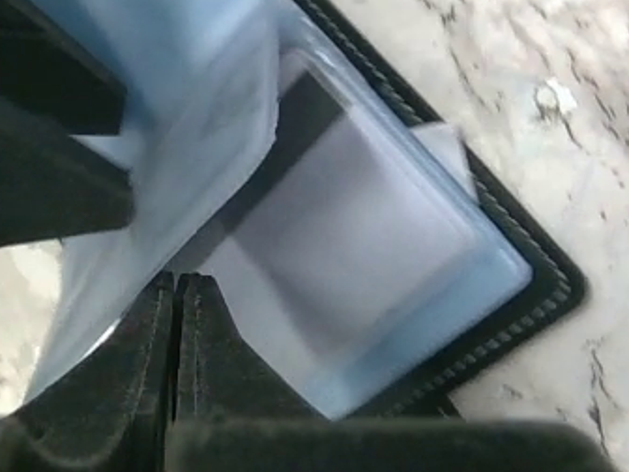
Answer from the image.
Tell me if the spot at pixel 416,339 is nearer to the camera than 30 cm. Reply YES or NO.
Answer: YES
Tell me the distance between the camera and the spot at pixel 347,210.
Answer: Roughly 15.9 cm
From where this photo was taken, how far away is the spot at pixel 263,392?
Answer: Roughly 8.7 cm
I need the actual distance from the spot at pixel 347,210 to the spot at pixel 416,339, not the on-screen one.
Answer: Roughly 3.1 cm
